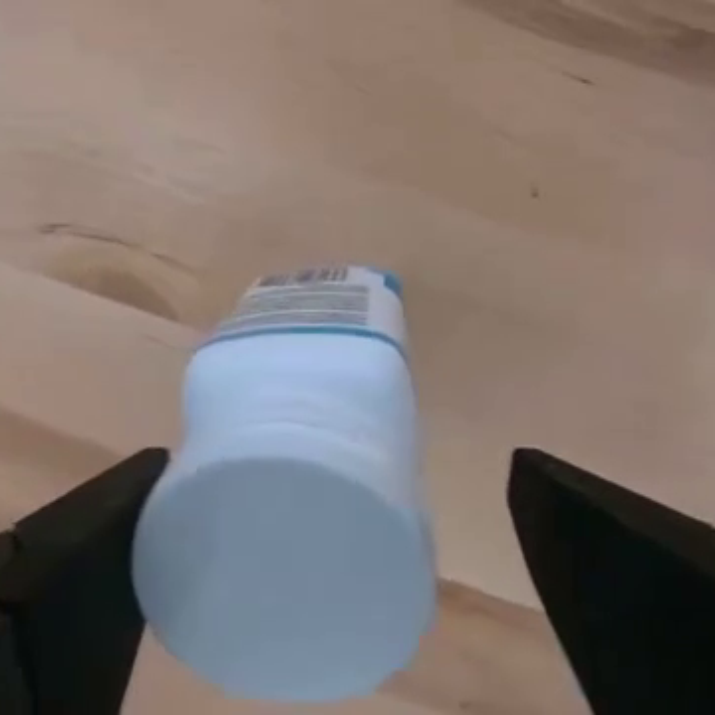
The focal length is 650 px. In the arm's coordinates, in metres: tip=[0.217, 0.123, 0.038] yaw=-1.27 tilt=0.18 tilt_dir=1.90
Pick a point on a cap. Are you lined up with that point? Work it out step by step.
Cap: pixel (163, 547)
Spot straight below the gripper: (348, 475)
Offset right in the picture ≈ -0.020 m
Offset up in the picture ≈ 0.005 m (as if seen from straight overhead; perspective puts the point's pixel below the landing spot)
Picture right, in the arm's axes = (cos(yaw), sin(yaw)) = (cos(-1.27), sin(-1.27)) = (0.296, -0.955)
Picture up, in the arm's axes = (-sin(yaw), cos(yaw)) = (0.955, 0.296)
Move = offset right × picture right + offset up × picture up = -0.020 × (0.296, -0.955) + 0.005 × (0.955, 0.296) = (-0.001, 0.021) m
Target = tip + move = (0.217, 0.123) + (-0.001, 0.021) = (0.216, 0.144) m
Length of the move = √((-0.001)² + 0.021²) = 0.021 m
Lined up (within 0.02 m)? 0.021 ≥ 0.02, so no
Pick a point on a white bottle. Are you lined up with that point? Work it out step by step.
White bottle: pixel (288, 477)
Spot straight below the gripper: (348, 475)
Offset right in the picture ≈ -0.005 m
Offset up in the picture ≈ 0.015 m
Picture right, in the arm's axes = (cos(yaw), sin(yaw)) = (cos(-1.27), sin(-1.27)) = (0.296, -0.955)
Picture up, in the arm's axes = (-sin(yaw), cos(yaw)) = (0.955, 0.296)
Move = offset right × picture right + offset up × picture up = -0.005 × (0.296, -0.955) + 0.015 × (0.955, 0.296) = (0.013, 0.009) m
Target = tip + move = (0.217, 0.123) + (0.013, 0.009) = (0.230, 0.132) m
Length of the move = √(0.013² + 0.009²) = 0.016 m
Lined up (within 0.02 m)? 0.016 < 0.02, so yes
